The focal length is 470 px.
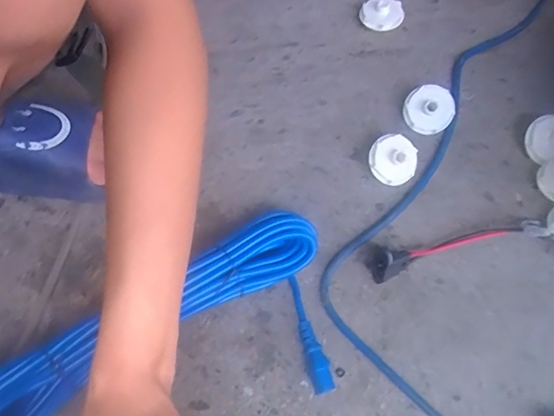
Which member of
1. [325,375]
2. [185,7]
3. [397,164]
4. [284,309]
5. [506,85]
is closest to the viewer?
[185,7]

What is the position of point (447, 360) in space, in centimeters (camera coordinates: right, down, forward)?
(15.9, 14.4, 44.6)

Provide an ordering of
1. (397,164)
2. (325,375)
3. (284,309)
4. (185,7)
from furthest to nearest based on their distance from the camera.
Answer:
(397,164), (284,309), (325,375), (185,7)

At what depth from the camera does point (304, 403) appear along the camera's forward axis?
42.5 cm

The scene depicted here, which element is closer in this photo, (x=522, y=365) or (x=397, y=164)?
(x=522, y=365)

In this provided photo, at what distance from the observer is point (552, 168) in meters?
0.526

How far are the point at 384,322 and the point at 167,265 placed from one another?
0.252 meters

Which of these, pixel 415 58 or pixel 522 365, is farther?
pixel 415 58

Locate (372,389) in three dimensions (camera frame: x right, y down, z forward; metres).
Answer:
(0.087, 0.166, 0.432)

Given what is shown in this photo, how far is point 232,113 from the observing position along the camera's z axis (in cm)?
58.8

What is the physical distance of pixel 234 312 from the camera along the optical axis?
0.457 m

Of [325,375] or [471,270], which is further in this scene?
[471,270]

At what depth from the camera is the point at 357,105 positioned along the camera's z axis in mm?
582

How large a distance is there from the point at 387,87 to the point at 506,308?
0.286 meters

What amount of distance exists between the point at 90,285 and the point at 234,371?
0.174 m

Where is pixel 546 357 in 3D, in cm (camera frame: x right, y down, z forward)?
(25.2, 14.0, 45.0)

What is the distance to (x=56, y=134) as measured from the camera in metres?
0.487

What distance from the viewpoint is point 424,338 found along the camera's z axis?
45.3 centimetres

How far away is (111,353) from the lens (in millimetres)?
267

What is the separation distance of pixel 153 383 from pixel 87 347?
0.162 meters

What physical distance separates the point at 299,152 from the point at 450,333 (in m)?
0.249

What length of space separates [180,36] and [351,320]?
0.303 m

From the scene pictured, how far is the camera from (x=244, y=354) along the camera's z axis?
44.4 centimetres
